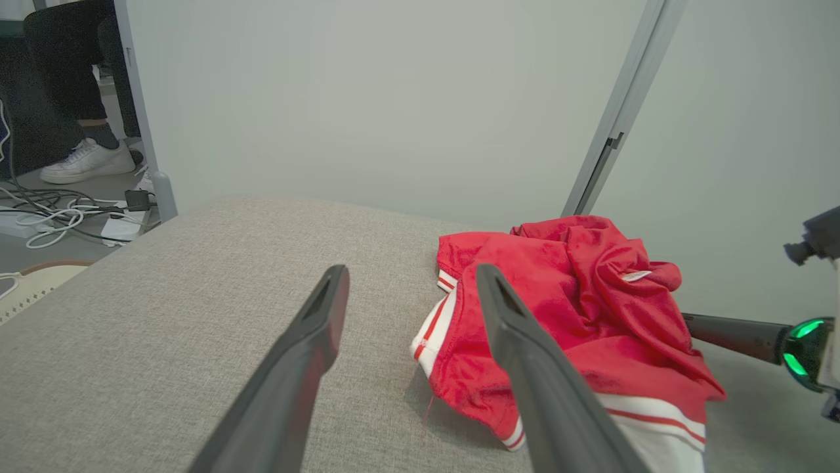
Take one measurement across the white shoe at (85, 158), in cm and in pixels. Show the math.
Real span ≈ 14.1 cm
Edge pixels: (82, 141), (89, 179)
Span in pixels = √((89 - 82)² + (179 - 141)²) = 39 px
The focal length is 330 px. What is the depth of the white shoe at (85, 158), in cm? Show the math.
Distance = focal length · real span / span in pixels = 330 · 14.1 / 39 = 119.3 cm
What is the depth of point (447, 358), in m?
0.188
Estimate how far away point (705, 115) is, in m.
0.619
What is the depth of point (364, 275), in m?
0.309
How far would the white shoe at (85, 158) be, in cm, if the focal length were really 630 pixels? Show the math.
Distance = focal length · real span / span in pixels = 630 · 14.1 / 39 = 227.8 cm
